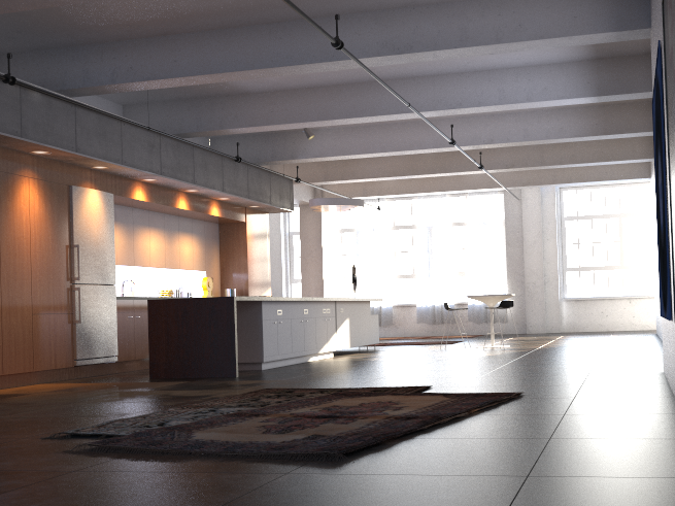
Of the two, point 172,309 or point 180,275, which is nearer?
point 172,309

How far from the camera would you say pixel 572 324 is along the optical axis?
910 inches

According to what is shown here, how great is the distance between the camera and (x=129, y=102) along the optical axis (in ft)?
45.9

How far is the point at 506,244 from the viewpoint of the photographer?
23.6 m

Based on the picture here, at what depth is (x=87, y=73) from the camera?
11037 millimetres

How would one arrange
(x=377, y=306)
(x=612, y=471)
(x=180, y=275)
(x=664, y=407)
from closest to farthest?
1. (x=612, y=471)
2. (x=664, y=407)
3. (x=180, y=275)
4. (x=377, y=306)

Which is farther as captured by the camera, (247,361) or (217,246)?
(217,246)

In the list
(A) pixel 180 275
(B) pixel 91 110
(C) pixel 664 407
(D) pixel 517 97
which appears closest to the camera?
(C) pixel 664 407

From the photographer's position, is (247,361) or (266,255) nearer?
(247,361)

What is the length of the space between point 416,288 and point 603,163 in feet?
25.8

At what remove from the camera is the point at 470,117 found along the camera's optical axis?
15459 mm

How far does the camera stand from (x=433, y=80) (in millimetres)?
12694

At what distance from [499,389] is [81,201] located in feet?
21.0

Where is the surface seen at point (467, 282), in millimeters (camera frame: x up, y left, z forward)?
(-791, -3440, 23976)

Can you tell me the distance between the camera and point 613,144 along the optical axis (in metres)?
17.5

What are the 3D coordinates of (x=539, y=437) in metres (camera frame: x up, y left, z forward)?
(-1.02, -1.12, 4.95)

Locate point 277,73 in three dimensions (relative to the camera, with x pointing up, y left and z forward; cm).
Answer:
(204, 67, 1056)

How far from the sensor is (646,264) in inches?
894

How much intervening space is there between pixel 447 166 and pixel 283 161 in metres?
3.72

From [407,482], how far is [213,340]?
7.38m

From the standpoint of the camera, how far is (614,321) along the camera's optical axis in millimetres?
22790

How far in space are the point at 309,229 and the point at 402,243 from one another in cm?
335

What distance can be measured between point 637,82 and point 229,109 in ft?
19.0
